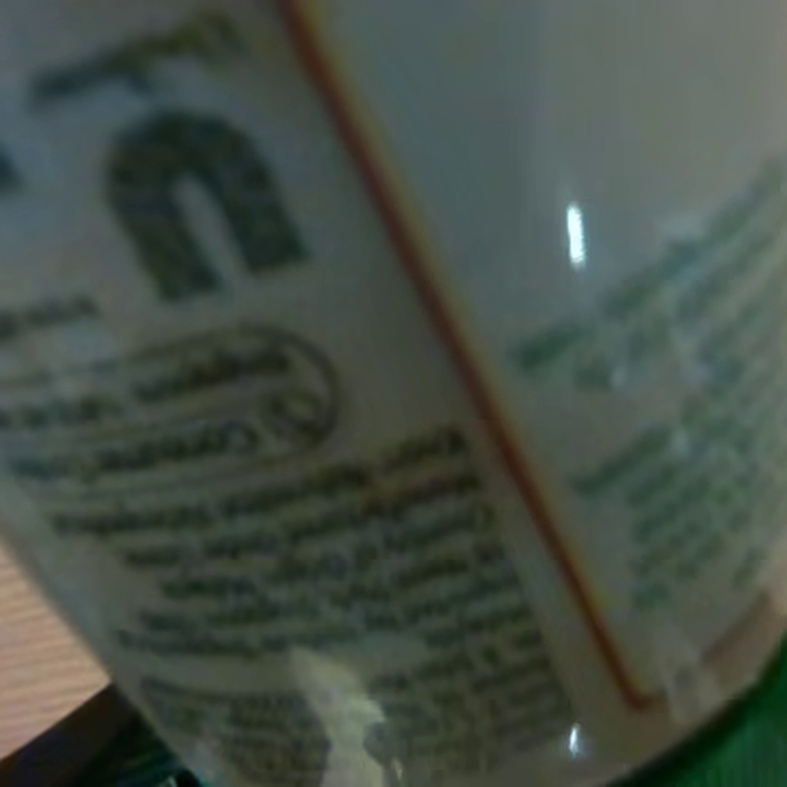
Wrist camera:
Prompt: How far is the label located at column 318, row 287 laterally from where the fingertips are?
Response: 1.1 centimeters left

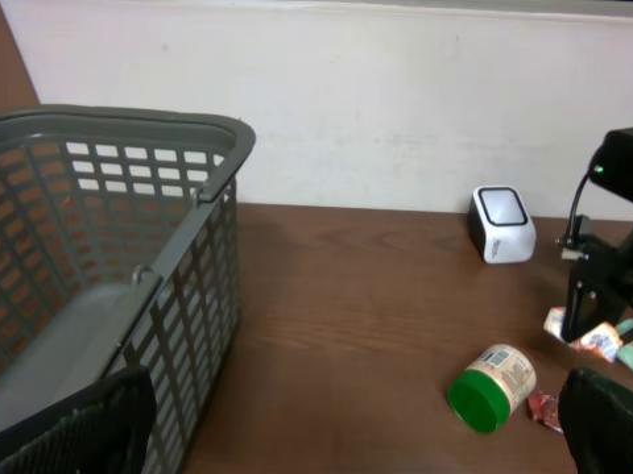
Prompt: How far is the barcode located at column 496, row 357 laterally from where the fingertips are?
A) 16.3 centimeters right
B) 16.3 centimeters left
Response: A

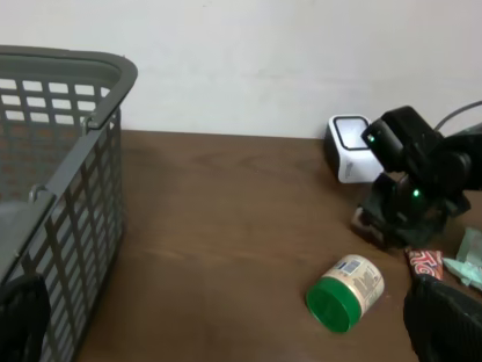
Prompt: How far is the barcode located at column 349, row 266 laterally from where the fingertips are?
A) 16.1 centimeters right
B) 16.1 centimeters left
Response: A

